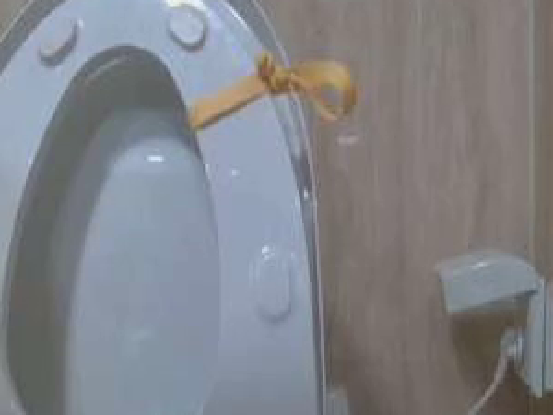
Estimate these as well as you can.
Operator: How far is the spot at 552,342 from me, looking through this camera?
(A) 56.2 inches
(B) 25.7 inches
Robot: B
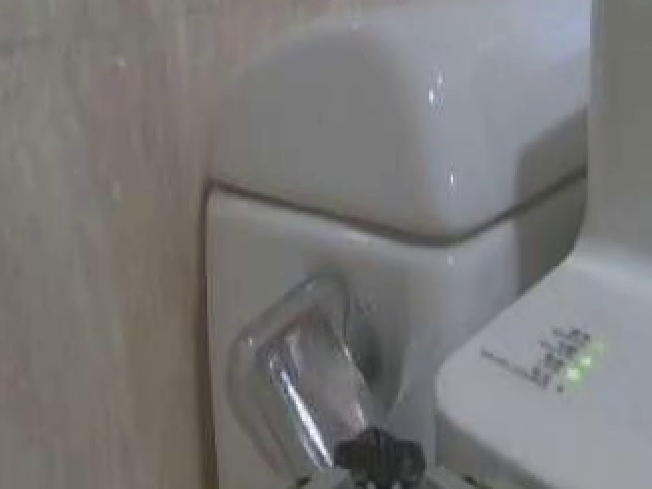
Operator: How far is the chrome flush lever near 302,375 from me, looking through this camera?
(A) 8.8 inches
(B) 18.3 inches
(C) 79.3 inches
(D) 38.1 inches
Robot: A
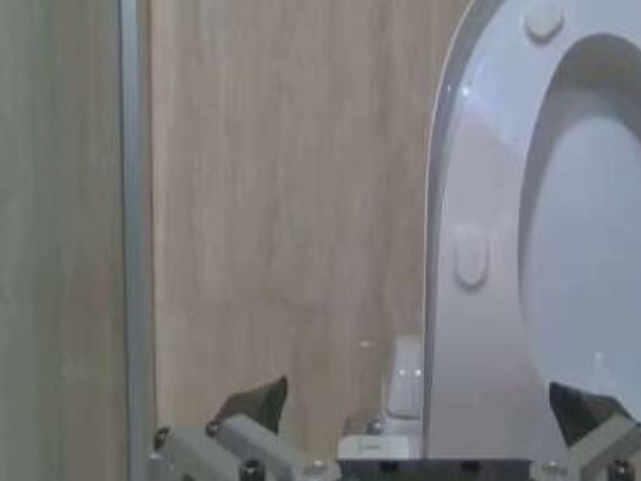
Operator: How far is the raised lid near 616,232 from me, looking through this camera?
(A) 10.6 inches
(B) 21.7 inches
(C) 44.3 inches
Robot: B
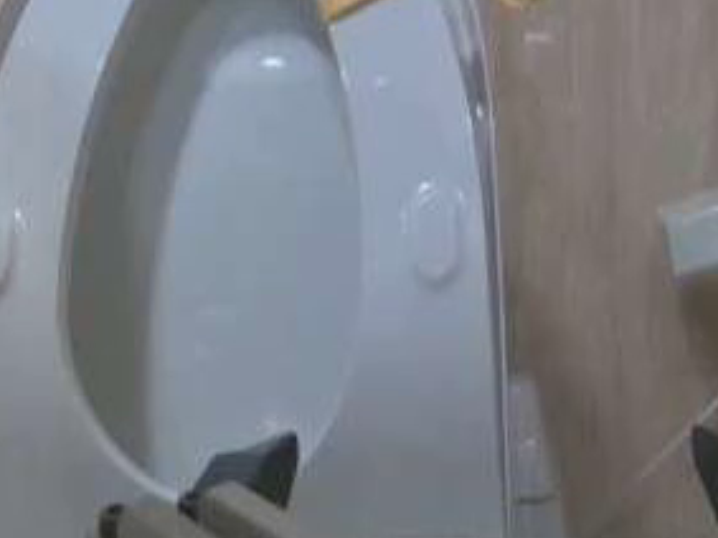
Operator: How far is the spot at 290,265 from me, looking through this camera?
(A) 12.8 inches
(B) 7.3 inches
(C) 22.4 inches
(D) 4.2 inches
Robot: C
